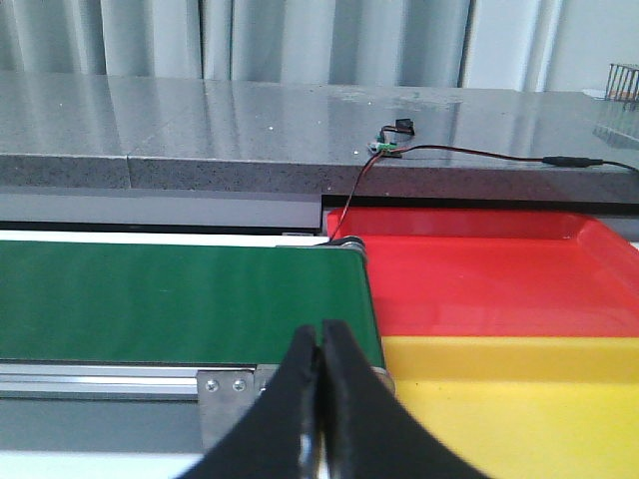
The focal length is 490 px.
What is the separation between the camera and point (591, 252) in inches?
22.47

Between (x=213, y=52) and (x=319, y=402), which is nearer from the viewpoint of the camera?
(x=319, y=402)

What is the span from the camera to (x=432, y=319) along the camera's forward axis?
0.448m

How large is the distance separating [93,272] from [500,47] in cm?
107.1

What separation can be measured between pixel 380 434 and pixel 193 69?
1.225m

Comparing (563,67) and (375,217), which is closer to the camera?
(375,217)

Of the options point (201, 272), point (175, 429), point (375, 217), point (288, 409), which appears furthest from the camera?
point (375, 217)

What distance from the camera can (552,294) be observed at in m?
0.495

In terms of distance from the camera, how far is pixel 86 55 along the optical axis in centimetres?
117.4

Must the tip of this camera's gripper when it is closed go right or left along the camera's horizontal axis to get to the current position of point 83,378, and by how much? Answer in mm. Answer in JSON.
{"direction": "left", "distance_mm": 138}

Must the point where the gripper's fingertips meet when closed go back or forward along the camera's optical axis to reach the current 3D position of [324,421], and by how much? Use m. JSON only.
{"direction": "back", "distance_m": 0.023}

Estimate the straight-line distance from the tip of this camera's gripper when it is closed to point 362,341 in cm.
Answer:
19.9

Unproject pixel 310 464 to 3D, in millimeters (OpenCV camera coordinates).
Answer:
(-1, 30, 64)

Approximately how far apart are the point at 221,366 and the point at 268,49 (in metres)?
1.058

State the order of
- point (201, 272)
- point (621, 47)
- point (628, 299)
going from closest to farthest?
point (201, 272), point (628, 299), point (621, 47)

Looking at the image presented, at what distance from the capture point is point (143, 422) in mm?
307

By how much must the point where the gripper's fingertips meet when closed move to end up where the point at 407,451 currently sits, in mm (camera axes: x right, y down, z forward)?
(9, -2, -51)

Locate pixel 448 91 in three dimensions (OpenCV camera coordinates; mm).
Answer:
(294, -304, 1097)

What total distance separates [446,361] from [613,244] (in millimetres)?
294

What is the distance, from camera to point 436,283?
0.505 metres

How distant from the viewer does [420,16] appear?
1.172 m

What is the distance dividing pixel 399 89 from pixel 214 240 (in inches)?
26.69

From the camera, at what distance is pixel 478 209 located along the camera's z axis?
0.600 meters

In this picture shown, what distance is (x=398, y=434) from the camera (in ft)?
0.228

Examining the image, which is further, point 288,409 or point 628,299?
point 628,299

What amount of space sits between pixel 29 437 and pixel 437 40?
115.0cm

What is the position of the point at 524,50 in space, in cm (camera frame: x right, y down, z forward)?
(47.6, -40.6, 113.5)
